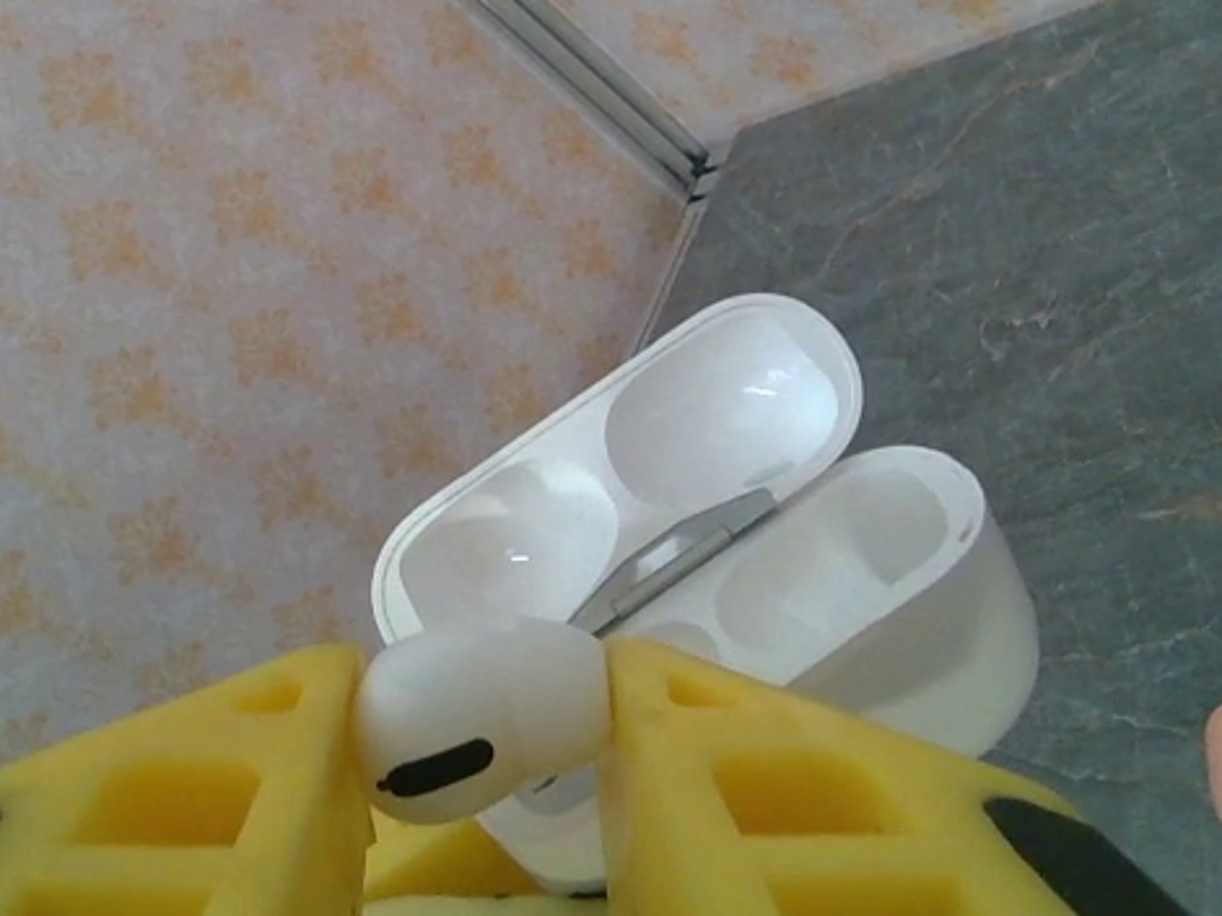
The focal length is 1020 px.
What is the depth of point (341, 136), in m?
0.73
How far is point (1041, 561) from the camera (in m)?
0.41
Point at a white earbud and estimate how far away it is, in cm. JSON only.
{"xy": [476, 714], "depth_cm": 7.7}
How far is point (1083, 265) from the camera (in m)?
0.48
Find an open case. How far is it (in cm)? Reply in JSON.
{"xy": [787, 528], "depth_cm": 11.1}
